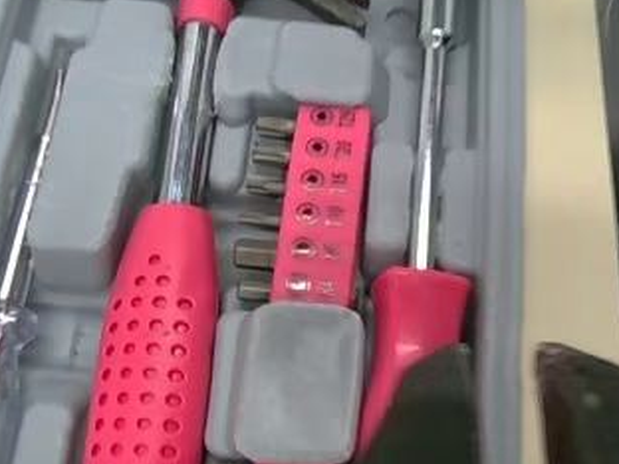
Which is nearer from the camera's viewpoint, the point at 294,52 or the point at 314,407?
the point at 314,407

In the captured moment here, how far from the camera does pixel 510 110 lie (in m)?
0.177

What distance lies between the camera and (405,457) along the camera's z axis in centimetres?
7.0

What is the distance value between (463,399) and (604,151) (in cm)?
13.4

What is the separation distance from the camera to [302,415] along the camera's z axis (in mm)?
149

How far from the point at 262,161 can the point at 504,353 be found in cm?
6.7

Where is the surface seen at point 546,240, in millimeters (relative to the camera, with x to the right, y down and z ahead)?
(56, 2, 182)

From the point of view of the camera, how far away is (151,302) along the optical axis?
158 mm

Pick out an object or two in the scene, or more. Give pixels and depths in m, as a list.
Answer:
- pink nut driver (425,114): 0.182 m
- hammer (139,413): 0.150 m

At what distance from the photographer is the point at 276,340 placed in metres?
0.155

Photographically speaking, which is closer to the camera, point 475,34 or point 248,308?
point 248,308

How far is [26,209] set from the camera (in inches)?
6.73

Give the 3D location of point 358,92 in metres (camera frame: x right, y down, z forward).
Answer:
(0.011, -0.030, 0.176)

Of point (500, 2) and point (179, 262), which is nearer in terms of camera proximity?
point (179, 262)

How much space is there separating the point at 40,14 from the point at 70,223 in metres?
0.054

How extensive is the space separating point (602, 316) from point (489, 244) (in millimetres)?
36

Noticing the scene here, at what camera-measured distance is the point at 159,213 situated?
16.7 centimetres

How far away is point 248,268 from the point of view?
0.169 meters
